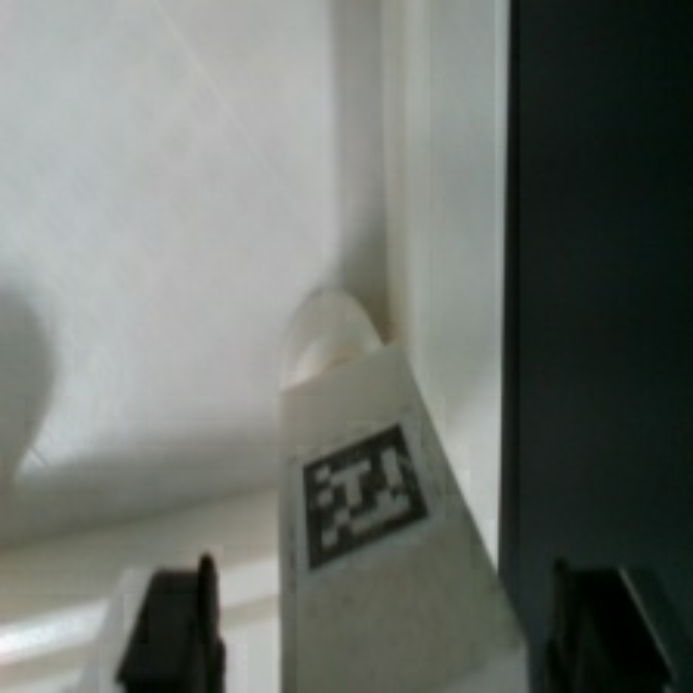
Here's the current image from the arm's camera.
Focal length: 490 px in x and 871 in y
**Give me the range from the camera to the point at (304, 654). (in inches)**
2.8 in.

**Estimate the distance between the camera and the point at (493, 499). (in inches)**
5.7 in.

**Camera-to-point at (125, 434) range? (in inches)**
5.8 in.

**I want to know how far the point at (317, 314) is from the camera. (in inches)**
5.7 in.

